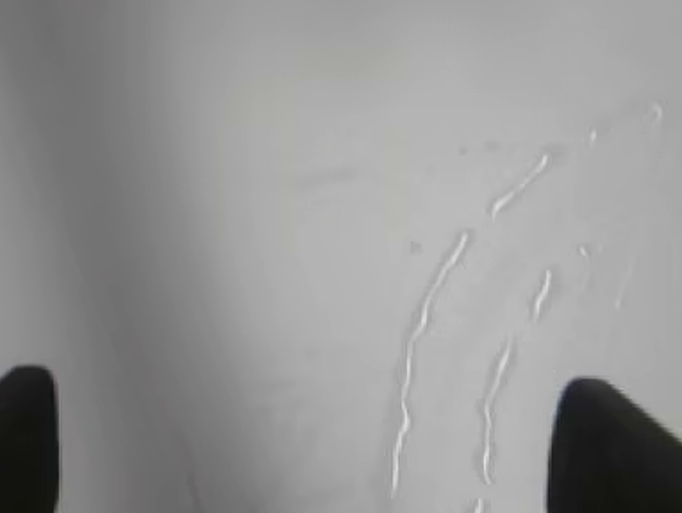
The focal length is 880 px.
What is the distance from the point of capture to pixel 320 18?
25.2cm

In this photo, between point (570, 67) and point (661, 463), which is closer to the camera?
point (661, 463)

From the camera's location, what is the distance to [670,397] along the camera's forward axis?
289mm

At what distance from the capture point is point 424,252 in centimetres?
27.6

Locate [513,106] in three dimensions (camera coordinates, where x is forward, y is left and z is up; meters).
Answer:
(0.260, -0.051, 0.045)

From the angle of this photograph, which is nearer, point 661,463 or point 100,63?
point 661,463

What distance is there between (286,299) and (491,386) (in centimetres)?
7.2

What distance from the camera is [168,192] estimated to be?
268 millimetres

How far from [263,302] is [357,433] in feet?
0.180

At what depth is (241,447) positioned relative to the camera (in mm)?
296

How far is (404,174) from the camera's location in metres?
0.268

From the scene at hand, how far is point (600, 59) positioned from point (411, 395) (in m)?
0.120

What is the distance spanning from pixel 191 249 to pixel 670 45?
0.155 m

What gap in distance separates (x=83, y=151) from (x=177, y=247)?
0.042 metres

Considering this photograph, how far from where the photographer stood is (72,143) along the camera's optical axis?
26.4 centimetres

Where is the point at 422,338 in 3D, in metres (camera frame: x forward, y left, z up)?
(0.285, -0.026, -0.026)

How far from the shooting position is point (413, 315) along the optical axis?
0.282 meters

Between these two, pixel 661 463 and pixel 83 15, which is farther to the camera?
pixel 83 15

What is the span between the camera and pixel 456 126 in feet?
0.861

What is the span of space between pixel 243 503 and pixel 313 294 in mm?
78

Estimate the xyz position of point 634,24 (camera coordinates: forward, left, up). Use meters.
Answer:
(0.254, -0.085, 0.067)
